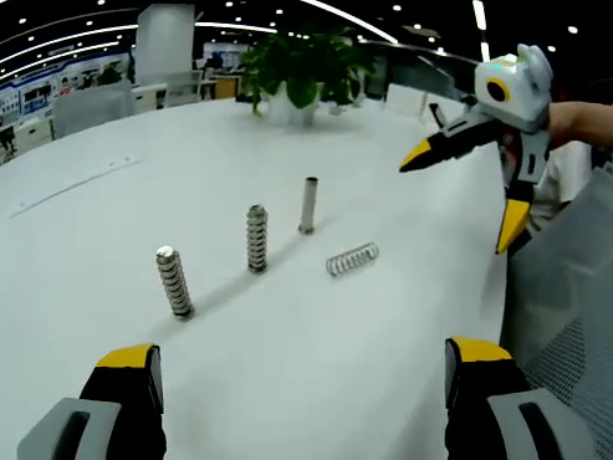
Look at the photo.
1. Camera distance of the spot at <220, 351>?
15.6 centimetres
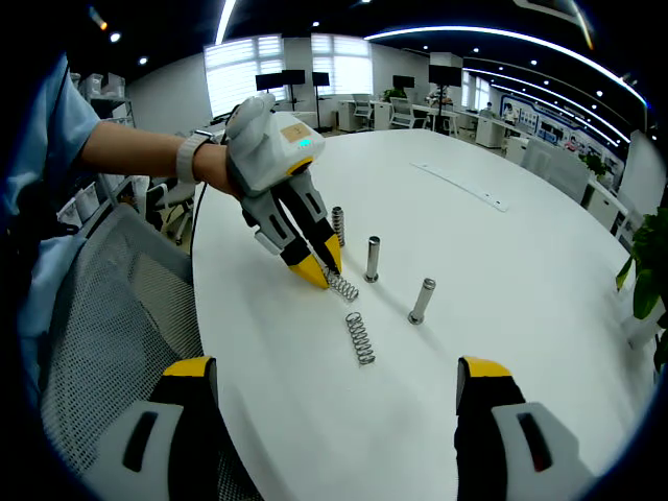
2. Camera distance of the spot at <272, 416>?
15.3 centimetres
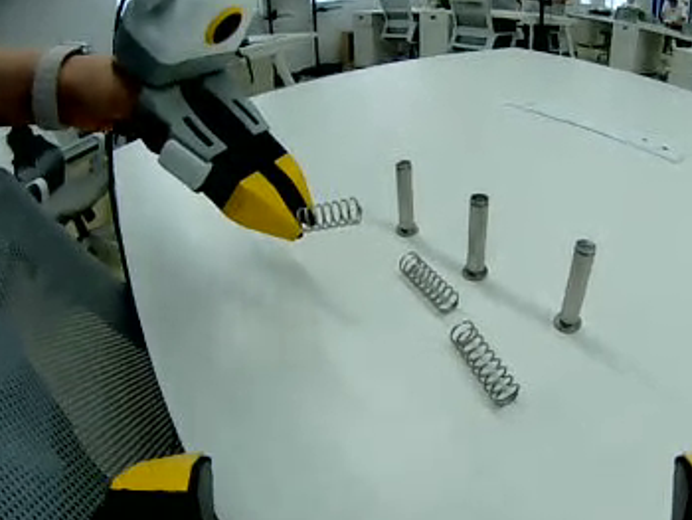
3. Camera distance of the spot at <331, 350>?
24.5 centimetres
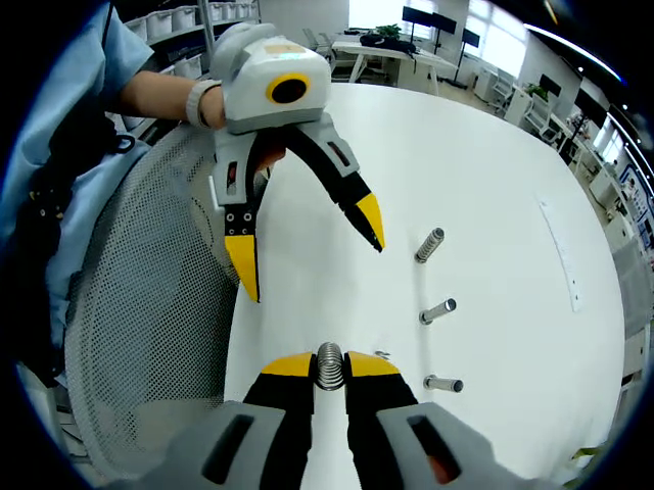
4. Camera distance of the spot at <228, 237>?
14.3 centimetres
